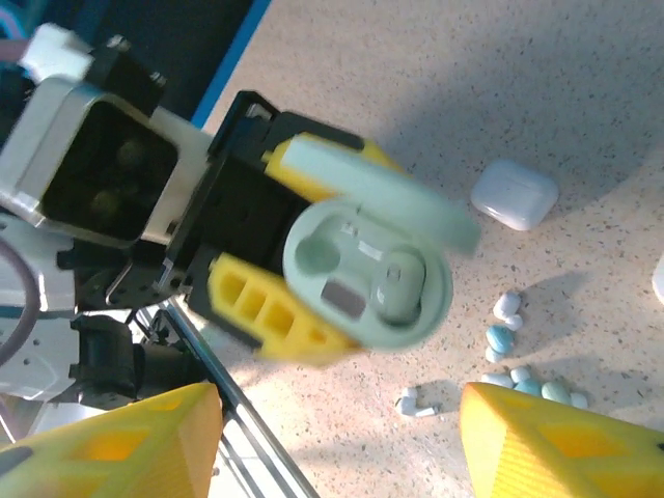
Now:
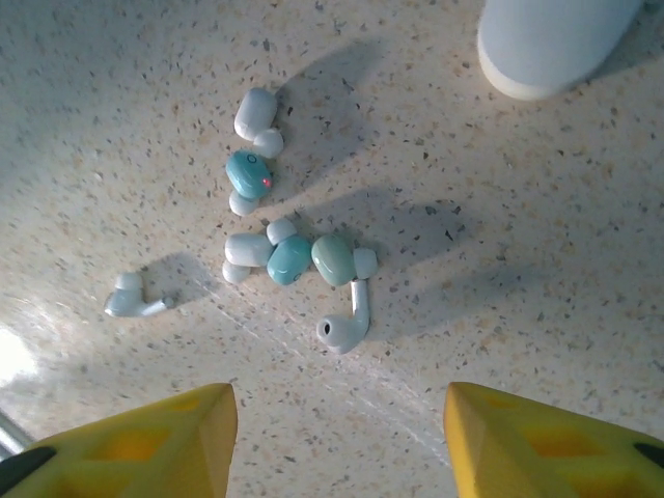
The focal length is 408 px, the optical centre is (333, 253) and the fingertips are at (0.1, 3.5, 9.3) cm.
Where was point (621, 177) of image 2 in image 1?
out of view
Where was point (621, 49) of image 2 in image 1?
out of view
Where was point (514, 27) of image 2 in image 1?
out of view
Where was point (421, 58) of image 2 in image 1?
[615, 285]
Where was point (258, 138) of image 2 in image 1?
[509, 319]
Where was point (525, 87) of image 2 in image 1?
out of view
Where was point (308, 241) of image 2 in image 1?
[539, 383]
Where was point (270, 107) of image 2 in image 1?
[517, 302]
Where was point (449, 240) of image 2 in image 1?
[640, 396]
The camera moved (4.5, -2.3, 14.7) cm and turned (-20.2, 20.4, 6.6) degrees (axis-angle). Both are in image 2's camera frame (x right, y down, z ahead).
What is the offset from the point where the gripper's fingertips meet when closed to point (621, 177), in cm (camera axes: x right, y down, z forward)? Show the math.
Match in image 1: out of view, so can't triangulate
Estimated depth ≈ 13.8 cm
Right of the camera ≈ 9.9 cm
Down from the camera ≈ -2.6 cm
From the fingertips = (right, down, depth) - fingertips = (9.9, -2.6, 13.8) - (0.1, 3.5, 9.3) = (9.8, -6.1, 4.5) cm
Would the fingertips close on that exact spot? no
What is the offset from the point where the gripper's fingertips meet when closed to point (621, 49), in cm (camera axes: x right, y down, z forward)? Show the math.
Match in image 1: out of view, so can't triangulate
Estimated depth ≈ 13.4 cm
Right of the camera ≈ 9.6 cm
Down from the camera ≈ -6.8 cm
From the fingertips = (right, down, depth) - fingertips = (9.6, -6.8, 13.4) - (0.1, 3.5, 9.3) = (9.5, -10.3, 4.1) cm
Would the fingertips close on that exact spot? no
